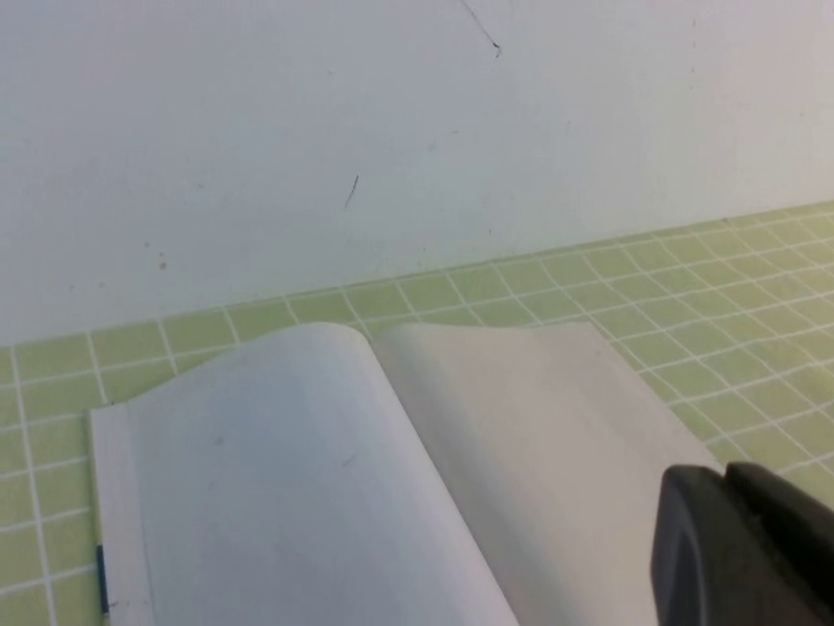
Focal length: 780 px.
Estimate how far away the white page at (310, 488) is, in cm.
43.6
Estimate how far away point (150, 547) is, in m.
0.424
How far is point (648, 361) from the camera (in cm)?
66.2
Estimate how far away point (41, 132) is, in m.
0.462
